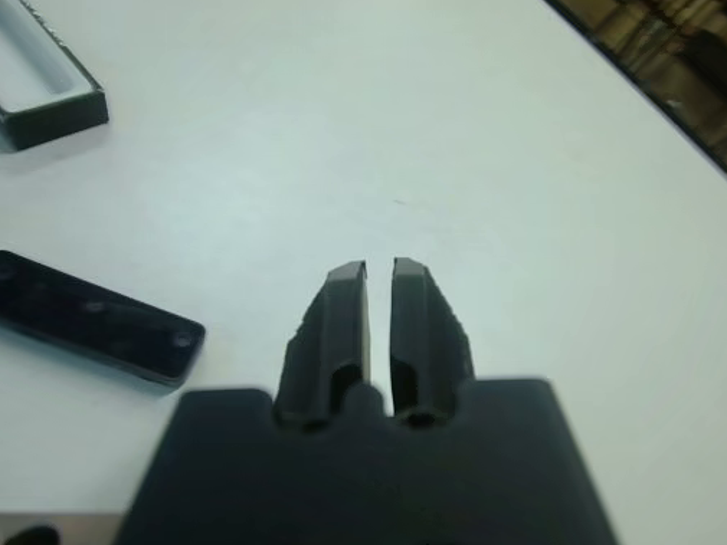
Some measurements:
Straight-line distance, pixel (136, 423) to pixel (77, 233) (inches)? 3.7 in
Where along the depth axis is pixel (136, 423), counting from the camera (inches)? 6.8 in
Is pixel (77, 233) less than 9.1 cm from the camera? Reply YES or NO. NO
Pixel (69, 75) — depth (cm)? 22.3 cm
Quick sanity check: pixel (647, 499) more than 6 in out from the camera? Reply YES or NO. YES
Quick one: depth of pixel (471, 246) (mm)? 286 mm
